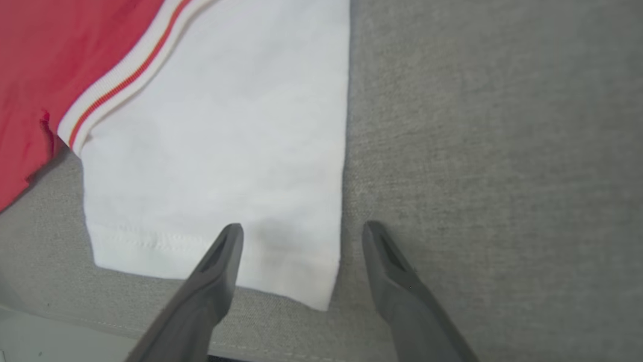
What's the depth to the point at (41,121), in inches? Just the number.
6.4
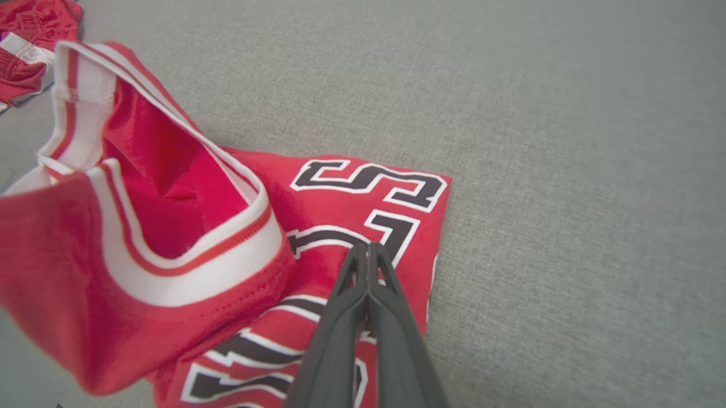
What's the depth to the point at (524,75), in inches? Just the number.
6.7
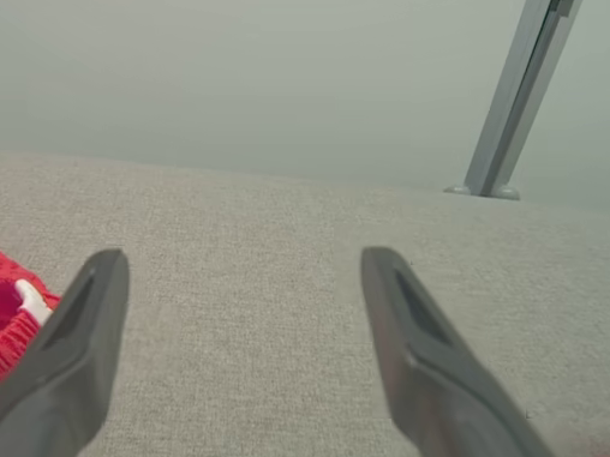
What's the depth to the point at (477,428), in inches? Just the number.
2.9
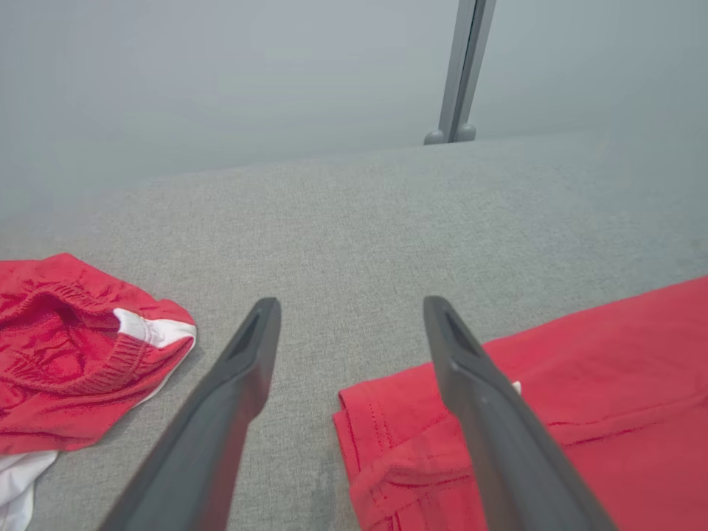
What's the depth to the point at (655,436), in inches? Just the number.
7.9
